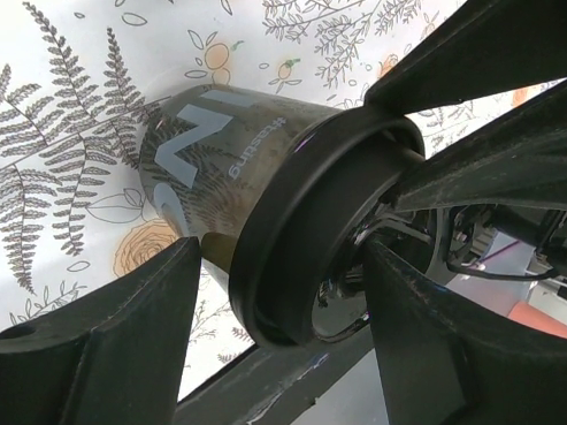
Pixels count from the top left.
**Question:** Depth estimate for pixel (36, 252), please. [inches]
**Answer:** 7.1 inches

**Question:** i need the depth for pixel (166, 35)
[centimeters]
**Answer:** 17.9 centimeters

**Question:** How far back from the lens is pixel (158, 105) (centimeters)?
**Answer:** 19.0 centimeters

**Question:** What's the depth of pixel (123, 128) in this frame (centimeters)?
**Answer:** 18.4 centimeters

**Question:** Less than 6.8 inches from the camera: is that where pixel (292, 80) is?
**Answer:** no

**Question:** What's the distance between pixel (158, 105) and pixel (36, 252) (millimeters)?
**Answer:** 78 millimeters

